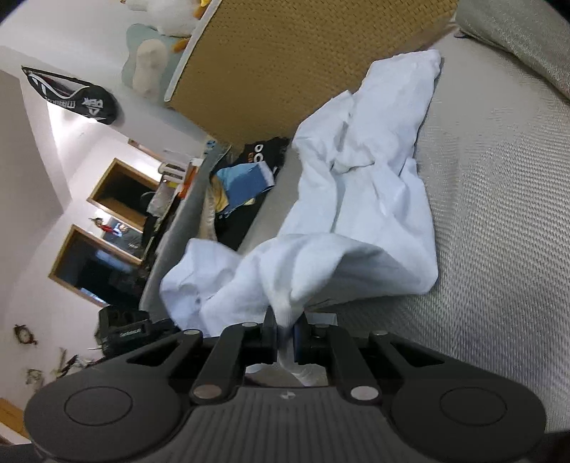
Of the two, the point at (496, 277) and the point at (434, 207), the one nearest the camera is the point at (496, 277).
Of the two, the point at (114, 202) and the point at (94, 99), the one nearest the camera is the point at (94, 99).
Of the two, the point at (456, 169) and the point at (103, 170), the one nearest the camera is the point at (456, 169).
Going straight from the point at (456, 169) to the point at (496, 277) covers 0.126 meters.
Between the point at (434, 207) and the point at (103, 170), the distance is 4.085 meters.
